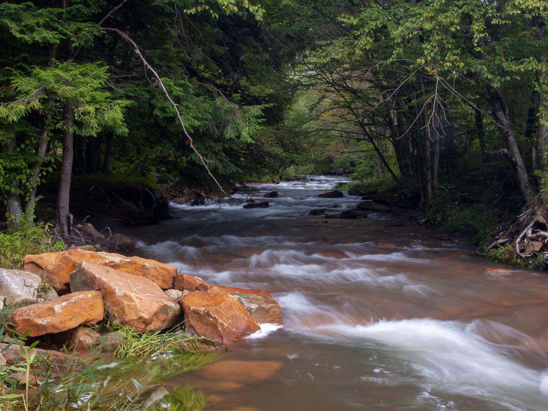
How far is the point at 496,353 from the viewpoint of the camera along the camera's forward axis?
5.62 m

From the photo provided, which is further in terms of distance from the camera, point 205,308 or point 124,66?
point 124,66

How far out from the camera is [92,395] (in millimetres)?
4158

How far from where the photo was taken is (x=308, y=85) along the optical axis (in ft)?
46.9

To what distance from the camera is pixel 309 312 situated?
694 cm

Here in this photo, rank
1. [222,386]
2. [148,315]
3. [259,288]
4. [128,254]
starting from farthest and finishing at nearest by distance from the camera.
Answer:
[128,254]
[259,288]
[148,315]
[222,386]

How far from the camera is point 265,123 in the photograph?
44.0ft

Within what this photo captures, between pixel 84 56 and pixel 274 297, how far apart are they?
6.28m

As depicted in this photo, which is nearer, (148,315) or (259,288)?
(148,315)

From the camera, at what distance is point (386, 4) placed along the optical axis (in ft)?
39.7

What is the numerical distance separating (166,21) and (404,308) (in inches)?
294

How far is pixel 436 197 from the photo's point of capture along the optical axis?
48.9 feet

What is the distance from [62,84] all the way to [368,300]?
583cm

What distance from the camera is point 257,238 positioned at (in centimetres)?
1319

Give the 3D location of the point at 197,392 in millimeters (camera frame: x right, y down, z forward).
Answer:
(-713, 1750, 4379)

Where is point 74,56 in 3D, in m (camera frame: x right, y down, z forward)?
(-3.79, -2.84, 9.08)

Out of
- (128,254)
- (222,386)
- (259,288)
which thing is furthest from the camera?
(128,254)

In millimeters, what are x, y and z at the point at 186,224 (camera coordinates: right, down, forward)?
(-2847, 622, 15303)

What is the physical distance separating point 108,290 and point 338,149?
22398 millimetres

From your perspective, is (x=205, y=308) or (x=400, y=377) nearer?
(x=400, y=377)

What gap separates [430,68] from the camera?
31.2ft

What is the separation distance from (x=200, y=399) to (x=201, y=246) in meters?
7.74

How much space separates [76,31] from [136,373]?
6.48 m
